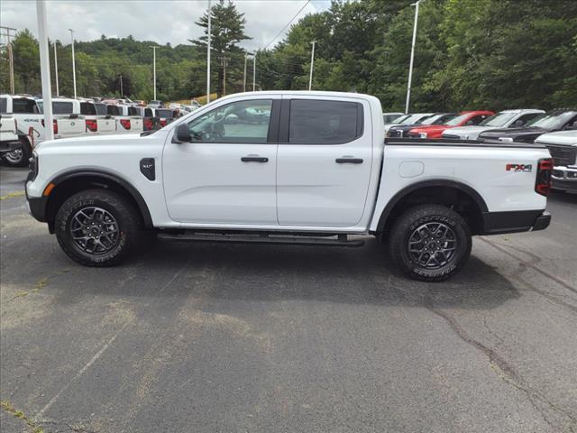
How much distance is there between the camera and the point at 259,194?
4973mm

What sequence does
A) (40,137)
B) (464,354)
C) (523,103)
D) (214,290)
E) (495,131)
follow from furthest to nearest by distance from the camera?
(523,103), (40,137), (495,131), (214,290), (464,354)

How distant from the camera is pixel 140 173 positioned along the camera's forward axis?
198 inches

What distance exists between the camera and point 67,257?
570cm

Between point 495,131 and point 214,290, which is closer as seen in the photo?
point 214,290

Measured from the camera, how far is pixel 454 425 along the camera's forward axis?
274cm

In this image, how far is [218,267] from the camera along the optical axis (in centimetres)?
545

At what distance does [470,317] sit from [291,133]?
244 centimetres

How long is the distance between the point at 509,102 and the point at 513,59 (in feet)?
8.67

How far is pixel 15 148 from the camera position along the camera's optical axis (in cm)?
1254

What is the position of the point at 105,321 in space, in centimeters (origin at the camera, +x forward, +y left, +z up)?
(401, 152, -87)

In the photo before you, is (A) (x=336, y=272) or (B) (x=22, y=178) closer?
(A) (x=336, y=272)

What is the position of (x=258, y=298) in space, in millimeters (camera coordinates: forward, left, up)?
(4566, 284, -768)

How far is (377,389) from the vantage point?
308 centimetres

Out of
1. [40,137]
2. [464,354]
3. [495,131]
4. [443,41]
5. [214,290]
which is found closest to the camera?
[464,354]

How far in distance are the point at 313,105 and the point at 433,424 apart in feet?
10.8

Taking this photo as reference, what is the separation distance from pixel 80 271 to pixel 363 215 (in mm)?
3086

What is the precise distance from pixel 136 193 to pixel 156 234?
2.22 feet

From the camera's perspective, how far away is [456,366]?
3375 mm

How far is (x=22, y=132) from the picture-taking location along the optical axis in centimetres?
1391

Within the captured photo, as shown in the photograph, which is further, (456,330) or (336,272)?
(336,272)

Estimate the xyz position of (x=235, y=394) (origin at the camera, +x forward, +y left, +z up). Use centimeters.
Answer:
(301, 33, -110)

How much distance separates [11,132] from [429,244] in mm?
11499
